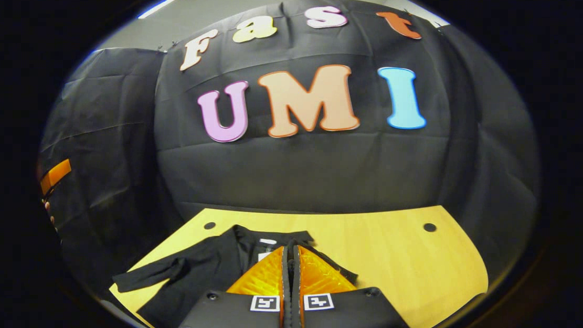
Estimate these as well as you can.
Operator: What's the spatial distance between the white label at (267, 241) and the wooden table at (400, 256)?
Robot: Roughly 41.3 centimetres.
Operator: Out of the white label at (267, 241) and the spot at pixel (161, 106), which one is the farther away?
Robot: The spot at pixel (161, 106).
Operator: Determine whether the wooden table at (400, 256) is located at a distance greater than 20 centimetres from the camera.
Robot: Yes.
